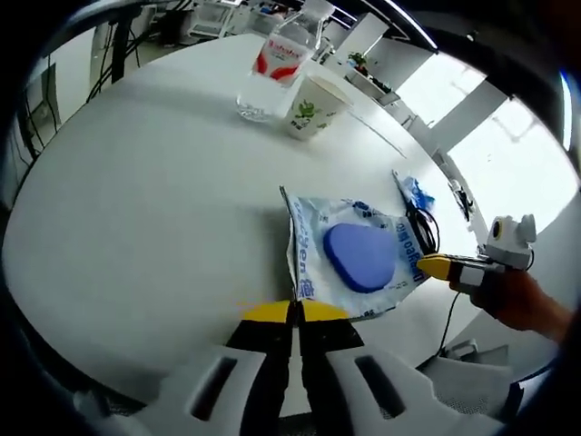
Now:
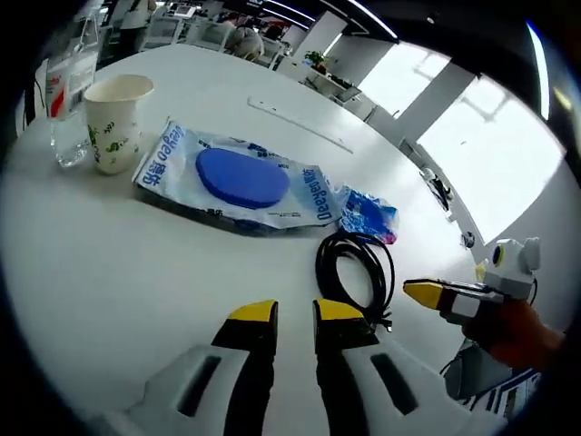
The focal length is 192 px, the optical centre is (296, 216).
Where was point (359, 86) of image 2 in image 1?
[397, 91]
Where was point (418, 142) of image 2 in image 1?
[449, 153]
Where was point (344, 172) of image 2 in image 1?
[406, 172]
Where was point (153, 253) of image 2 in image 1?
[348, 195]
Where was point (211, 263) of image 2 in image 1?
[372, 207]
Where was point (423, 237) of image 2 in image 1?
[450, 230]
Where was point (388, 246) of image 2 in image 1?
[432, 226]
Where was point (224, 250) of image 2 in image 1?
[374, 202]
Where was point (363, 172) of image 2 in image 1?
[415, 174]
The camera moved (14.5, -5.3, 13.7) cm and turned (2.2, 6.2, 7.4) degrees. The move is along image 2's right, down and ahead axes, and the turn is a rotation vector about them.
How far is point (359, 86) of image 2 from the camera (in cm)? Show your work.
In image 1: (397, 91)
Lens distortion: too large to triangulate
Estimated depth ≈ 352.9 cm
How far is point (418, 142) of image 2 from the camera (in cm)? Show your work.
In image 1: (449, 153)
Lens distortion: too large to triangulate
Estimated depth ≈ 227.6 cm
